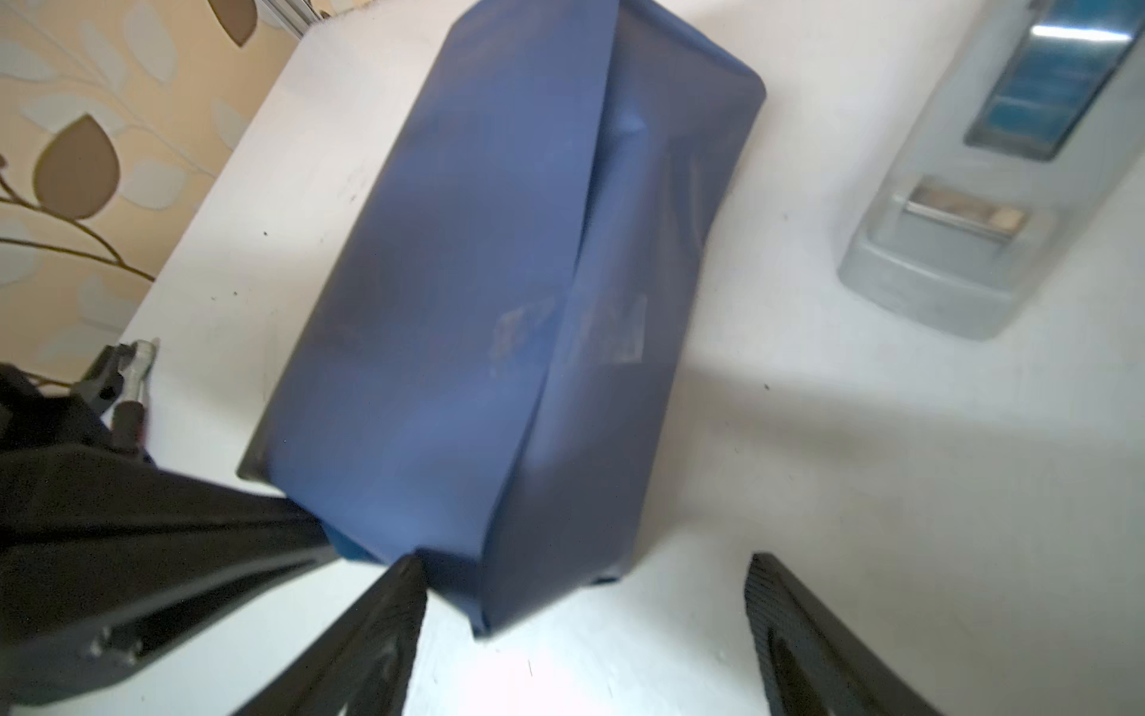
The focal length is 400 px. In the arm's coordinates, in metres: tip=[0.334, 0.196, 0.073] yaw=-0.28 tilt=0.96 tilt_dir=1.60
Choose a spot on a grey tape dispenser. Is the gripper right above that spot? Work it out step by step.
Grey tape dispenser: pixel (992, 187)
Spot straight below the gripper: (650, 569)
Gap right in the picture: about 0.115 m
Gap up in the picture: about 0.093 m
Picture right, in the arm's axes = (cos(yaw), sin(yaw)) = (cos(-0.28), sin(-0.28)) = (0.961, -0.276)
Picture up, in the arm's axes = (-sin(yaw), cos(yaw)) = (0.276, 0.961)
Move = gap right * picture right + gap up * picture up = 0.115 * (0.961, -0.276) + 0.093 * (0.276, 0.961) = (0.136, 0.058) m
Goal = tip + move = (0.334, 0.196) + (0.136, 0.058) = (0.470, 0.254) m
Distance to move = sqrt(0.136^2 + 0.058^2) = 0.148 m
Lined up (within 0.02 m)? 0.148 >= 0.02, so no
